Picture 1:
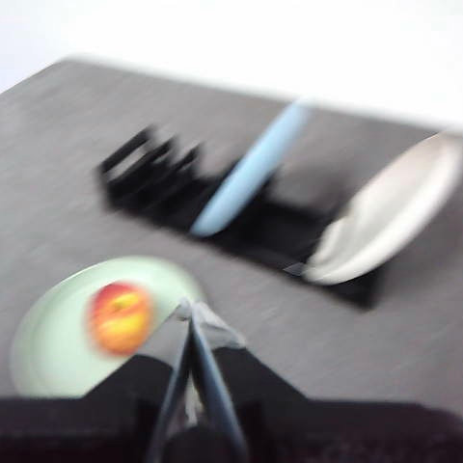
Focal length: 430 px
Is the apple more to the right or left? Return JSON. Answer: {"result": "left"}
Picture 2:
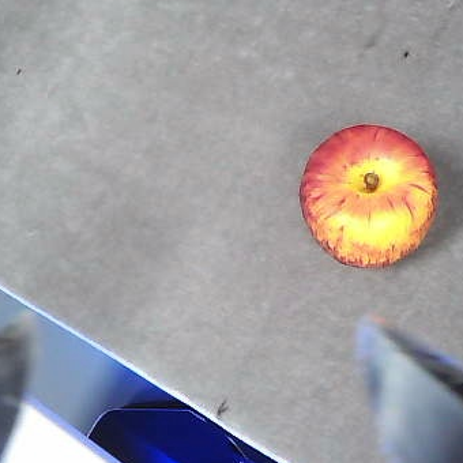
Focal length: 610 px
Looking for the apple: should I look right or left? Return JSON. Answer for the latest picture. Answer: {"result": "right"}
